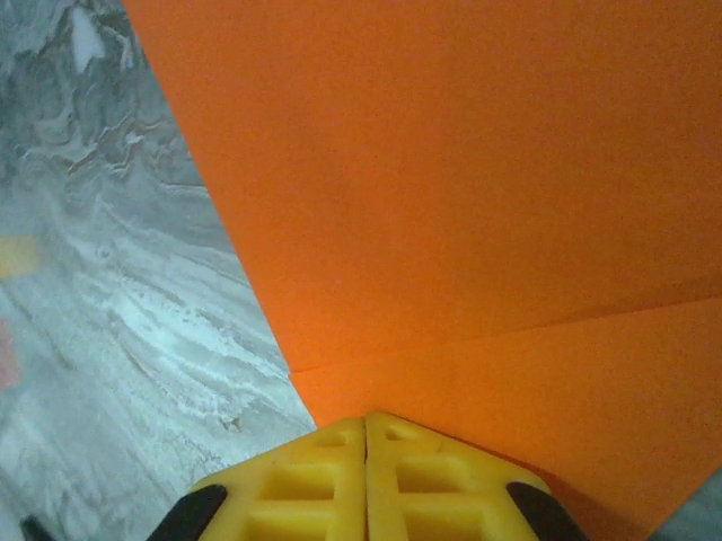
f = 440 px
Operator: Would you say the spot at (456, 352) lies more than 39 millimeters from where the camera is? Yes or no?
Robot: yes
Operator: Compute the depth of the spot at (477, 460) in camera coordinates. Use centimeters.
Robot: about 7 centimeters
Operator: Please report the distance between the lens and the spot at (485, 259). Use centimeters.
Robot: about 7 centimeters
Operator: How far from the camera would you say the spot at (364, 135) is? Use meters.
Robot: about 0.08 meters
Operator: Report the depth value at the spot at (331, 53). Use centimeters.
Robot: about 8 centimeters
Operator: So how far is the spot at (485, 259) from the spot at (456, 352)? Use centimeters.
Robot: about 2 centimeters
